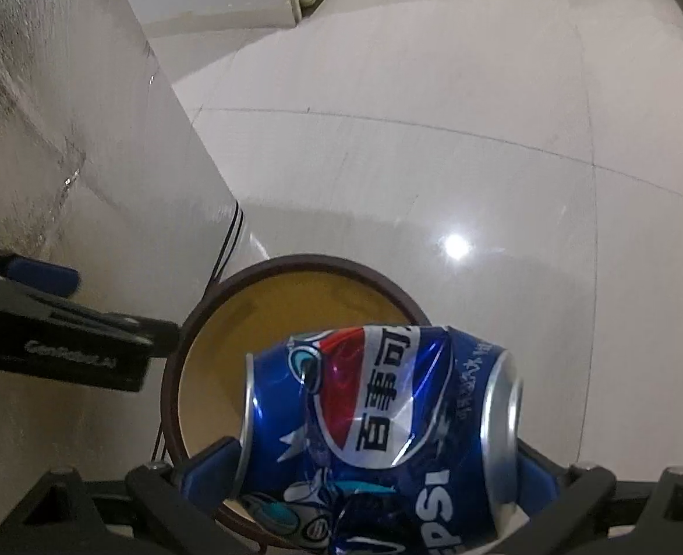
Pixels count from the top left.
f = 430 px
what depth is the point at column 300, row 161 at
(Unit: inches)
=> Approximately 29.8 in.
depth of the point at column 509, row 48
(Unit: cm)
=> Approximately 83.8 cm.
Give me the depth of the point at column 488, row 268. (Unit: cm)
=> Approximately 63.7 cm.
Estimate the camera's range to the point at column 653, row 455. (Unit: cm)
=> Approximately 48.9 cm.
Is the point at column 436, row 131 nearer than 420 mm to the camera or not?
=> No.
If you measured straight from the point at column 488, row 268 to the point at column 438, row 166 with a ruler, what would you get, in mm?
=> Approximately 205 mm.
